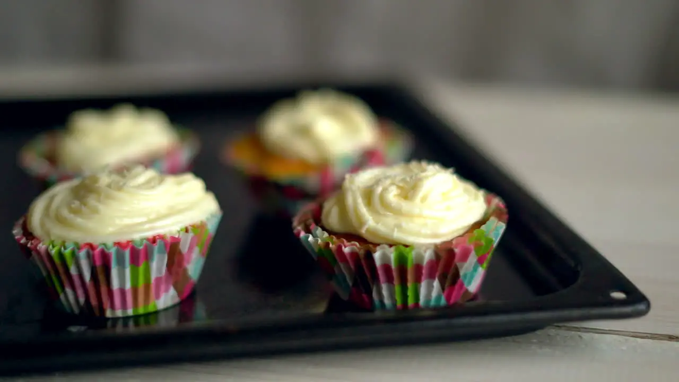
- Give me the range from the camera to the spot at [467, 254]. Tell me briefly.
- Estimated at 327 mm.
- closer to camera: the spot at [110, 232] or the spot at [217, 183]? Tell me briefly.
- The spot at [110, 232], it seems.
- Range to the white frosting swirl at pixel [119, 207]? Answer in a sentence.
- The white frosting swirl at pixel [119, 207] sits about 339 mm away.
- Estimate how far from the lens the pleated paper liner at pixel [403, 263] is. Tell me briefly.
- About 326 mm.
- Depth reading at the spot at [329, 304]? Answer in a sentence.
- It's 346 mm away.
